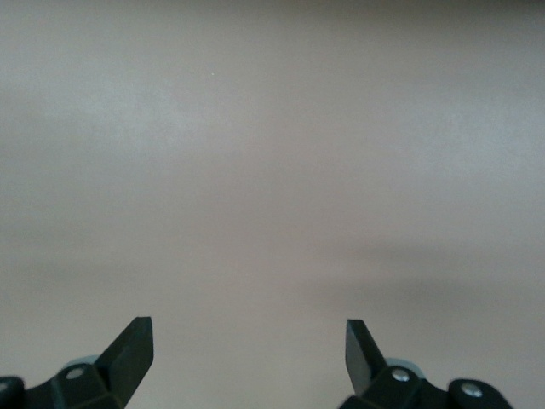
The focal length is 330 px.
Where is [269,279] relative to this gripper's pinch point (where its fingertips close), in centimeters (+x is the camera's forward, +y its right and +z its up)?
(42.2, 0.2, -7.2)

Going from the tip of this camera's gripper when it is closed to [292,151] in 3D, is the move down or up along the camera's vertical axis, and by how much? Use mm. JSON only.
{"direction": "up", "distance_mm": 152}

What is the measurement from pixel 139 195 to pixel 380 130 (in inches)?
16.76

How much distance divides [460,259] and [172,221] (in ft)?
1.671

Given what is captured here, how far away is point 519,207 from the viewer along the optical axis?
0.563 metres

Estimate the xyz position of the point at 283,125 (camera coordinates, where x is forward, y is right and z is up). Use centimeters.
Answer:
(55.1, 1.6, 13.4)

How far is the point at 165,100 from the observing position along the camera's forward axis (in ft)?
1.800

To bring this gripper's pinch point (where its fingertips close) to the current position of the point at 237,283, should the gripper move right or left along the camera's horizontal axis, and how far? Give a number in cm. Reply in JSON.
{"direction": "left", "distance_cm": 5.6}

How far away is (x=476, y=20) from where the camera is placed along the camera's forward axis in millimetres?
525

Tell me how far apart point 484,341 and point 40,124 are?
2.859ft

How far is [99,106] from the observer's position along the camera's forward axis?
0.551m

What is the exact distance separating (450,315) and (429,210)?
19.8 centimetres

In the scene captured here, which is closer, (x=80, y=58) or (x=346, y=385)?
(x=80, y=58)

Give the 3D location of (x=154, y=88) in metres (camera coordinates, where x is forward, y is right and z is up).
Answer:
(0.546, -0.200, 0.196)

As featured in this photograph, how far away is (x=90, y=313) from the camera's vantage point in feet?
1.963

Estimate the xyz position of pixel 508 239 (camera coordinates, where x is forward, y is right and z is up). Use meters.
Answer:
(0.570, 0.409, -0.058)

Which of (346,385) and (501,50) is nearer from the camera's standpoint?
(501,50)

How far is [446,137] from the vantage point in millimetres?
550

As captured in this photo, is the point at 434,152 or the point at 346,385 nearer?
the point at 434,152

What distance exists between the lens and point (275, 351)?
602 mm

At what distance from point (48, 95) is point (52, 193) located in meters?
0.167

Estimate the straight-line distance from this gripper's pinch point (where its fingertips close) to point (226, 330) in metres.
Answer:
0.471

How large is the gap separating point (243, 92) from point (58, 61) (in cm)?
31.3

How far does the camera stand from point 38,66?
1.786 feet

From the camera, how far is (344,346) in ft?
1.965
